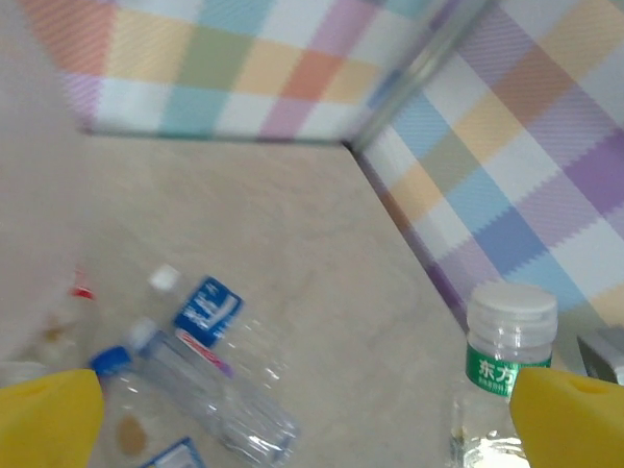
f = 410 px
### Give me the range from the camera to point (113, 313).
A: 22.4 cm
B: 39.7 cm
B

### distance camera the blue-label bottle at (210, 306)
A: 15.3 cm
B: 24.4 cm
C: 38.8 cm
C

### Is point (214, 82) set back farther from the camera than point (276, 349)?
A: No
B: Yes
B

